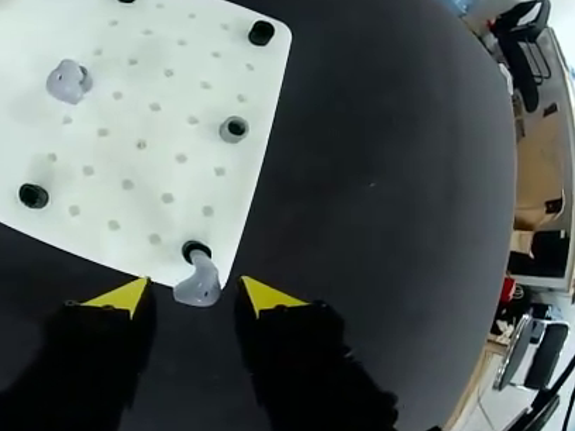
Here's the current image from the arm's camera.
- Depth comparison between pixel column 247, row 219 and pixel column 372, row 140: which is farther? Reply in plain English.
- Pixel column 372, row 140 is more distant.
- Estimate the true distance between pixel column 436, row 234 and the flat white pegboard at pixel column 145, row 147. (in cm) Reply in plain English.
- Close to 21.8cm.
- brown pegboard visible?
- no
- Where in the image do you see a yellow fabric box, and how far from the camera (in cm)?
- No yellow fabric box in view, so I can't say.
